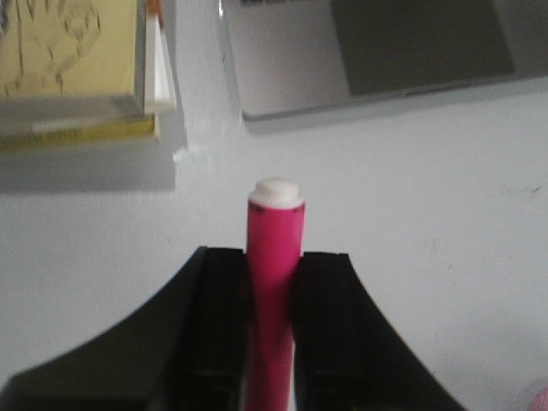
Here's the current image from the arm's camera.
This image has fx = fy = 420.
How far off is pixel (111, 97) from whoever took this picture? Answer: Approximately 24.7 centimetres.
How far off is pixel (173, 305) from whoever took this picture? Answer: Approximately 8.8 centimetres.
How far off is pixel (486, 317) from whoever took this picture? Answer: Approximately 29.6 centimetres.
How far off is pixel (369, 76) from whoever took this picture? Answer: Approximately 32.2 centimetres.
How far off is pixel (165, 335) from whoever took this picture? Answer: Approximately 7.8 centimetres.
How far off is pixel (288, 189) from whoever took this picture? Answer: Approximately 10.2 centimetres.
